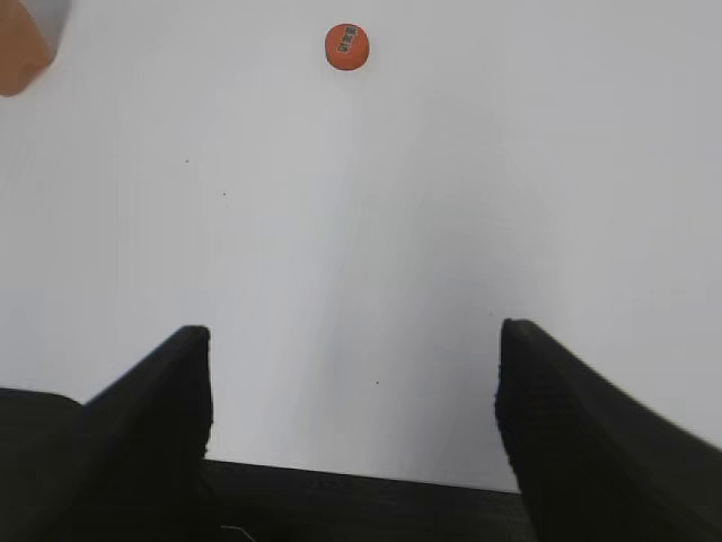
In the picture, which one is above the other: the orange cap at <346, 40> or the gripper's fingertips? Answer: In the picture, the orange cap at <346, 40> is above the gripper's fingertips.
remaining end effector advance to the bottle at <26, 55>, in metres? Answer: Looks like 0.271 m.
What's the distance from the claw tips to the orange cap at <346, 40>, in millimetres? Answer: Distance is 280 mm.
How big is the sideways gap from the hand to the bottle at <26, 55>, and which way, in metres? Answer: Roughly 0.200 m left for the bottle at <26, 55>.
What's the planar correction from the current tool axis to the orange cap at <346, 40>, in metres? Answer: It's 0.002 m left and 0.049 m up in the gripper's frame.
